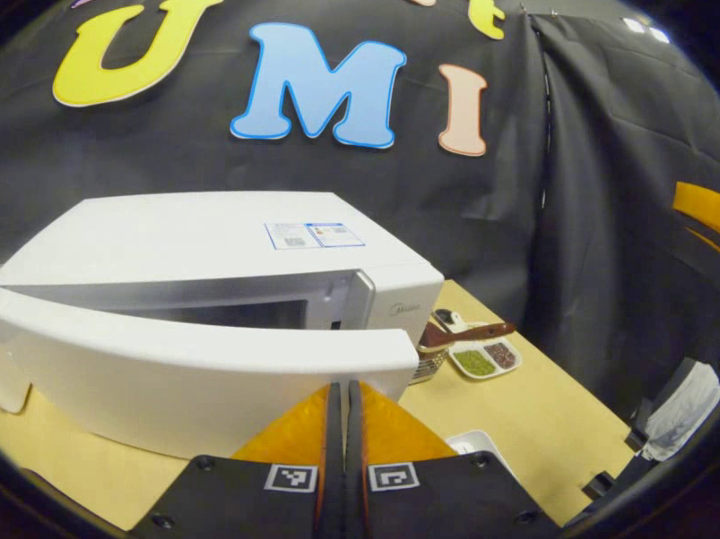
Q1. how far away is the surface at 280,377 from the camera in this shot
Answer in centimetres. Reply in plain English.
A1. The camera is separated from the surface at 280,377 by 12.6 centimetres.

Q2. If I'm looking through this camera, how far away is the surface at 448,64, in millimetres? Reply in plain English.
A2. The camera sees the surface at 448,64 at a depth of 540 millimetres.

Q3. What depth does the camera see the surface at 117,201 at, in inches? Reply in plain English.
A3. Seen from the camera, the surface at 117,201 lies at a depth of 11.2 inches.

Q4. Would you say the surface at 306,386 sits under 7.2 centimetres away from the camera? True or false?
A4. False.

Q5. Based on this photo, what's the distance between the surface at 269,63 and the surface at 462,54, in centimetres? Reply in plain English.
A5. The surface at 269,63 and the surface at 462,54 are 53.8 centimetres apart.

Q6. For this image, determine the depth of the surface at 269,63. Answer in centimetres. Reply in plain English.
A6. The distance between the lens and the surface at 269,63 is 38.8 centimetres.

